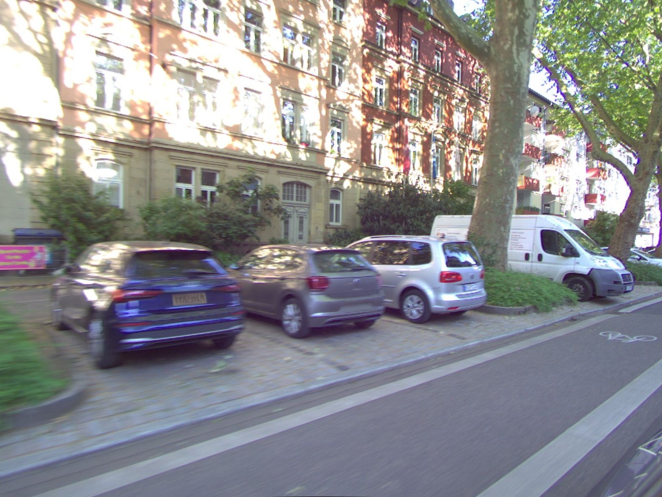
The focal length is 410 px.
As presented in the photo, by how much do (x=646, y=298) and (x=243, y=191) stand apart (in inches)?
585

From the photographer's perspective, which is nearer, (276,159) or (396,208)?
(276,159)

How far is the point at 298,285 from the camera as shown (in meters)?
6.36

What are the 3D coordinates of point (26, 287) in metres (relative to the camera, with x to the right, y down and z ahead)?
(-7.85, 0.96, 10.42)

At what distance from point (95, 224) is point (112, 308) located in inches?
345

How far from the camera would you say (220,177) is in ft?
55.6

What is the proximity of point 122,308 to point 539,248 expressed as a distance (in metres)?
11.7

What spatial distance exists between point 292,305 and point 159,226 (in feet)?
25.5

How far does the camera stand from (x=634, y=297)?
1267 centimetres

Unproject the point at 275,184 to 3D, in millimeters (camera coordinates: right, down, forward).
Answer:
(-2554, -2829, 18685)

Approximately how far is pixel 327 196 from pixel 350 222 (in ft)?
7.08

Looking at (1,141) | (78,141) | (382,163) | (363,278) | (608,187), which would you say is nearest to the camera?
(363,278)

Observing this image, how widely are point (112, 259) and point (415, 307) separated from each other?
5.32 m

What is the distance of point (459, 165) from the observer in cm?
2486

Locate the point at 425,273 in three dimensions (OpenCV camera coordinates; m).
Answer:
(1.79, 0.45, 7.80)

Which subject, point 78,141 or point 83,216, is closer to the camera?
point 83,216

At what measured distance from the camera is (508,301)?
368 inches

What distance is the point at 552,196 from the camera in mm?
41709

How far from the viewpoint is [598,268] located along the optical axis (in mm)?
11332

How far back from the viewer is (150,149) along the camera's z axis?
1550cm

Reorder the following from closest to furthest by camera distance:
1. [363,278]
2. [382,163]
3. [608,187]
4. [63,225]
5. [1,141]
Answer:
[363,278], [63,225], [1,141], [382,163], [608,187]

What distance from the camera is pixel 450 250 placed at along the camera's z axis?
7.76m

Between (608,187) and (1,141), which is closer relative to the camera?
(1,141)
